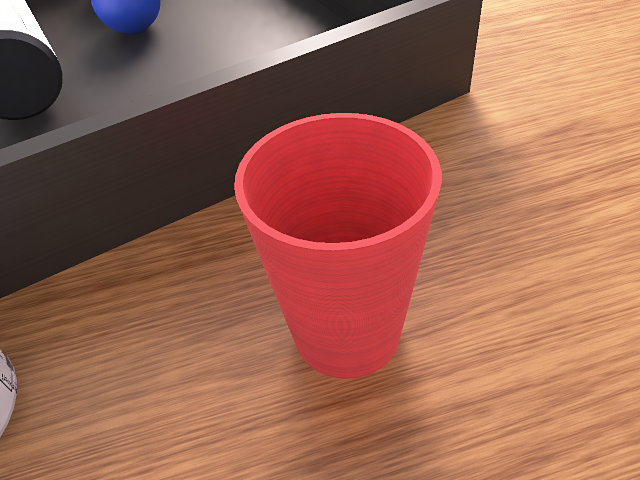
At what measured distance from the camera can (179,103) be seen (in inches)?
11.41

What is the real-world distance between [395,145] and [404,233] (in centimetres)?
5.4

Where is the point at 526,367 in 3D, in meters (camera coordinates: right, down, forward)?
(0.093, 0.058, 0.256)

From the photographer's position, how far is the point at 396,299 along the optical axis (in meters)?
0.215

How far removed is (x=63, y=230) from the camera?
300 millimetres

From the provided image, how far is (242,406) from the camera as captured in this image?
0.829 feet

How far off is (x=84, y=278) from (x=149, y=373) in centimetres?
7.8

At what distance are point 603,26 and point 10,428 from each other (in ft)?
1.608

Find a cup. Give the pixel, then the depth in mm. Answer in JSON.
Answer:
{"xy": [341, 203], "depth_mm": 252}

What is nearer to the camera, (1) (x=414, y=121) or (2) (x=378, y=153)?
(2) (x=378, y=153)

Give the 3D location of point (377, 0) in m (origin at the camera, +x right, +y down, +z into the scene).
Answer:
(0.044, -0.183, 0.432)

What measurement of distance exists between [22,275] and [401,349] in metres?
0.204

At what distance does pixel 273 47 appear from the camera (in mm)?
463

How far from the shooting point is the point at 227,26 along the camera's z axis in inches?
19.45

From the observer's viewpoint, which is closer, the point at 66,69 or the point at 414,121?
the point at 414,121

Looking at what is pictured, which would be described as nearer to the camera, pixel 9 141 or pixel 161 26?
pixel 9 141

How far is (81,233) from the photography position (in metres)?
0.307

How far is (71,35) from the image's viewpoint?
1.652 feet
